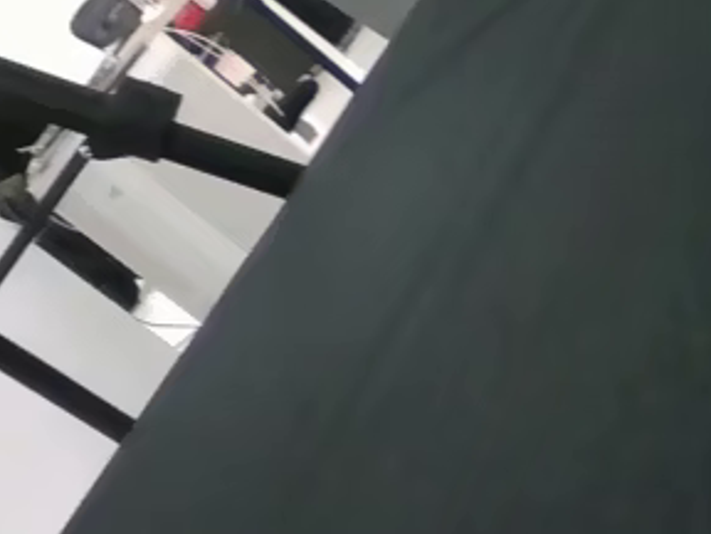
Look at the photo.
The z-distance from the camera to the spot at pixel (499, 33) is 53.8 cm.
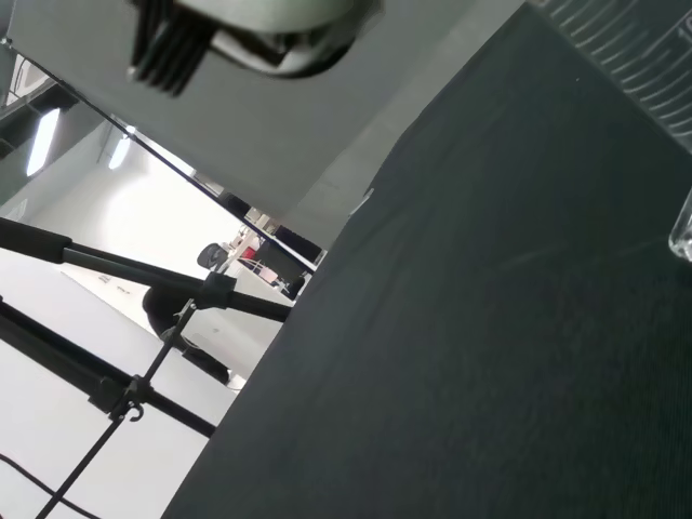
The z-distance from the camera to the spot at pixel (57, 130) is 683.6 cm.
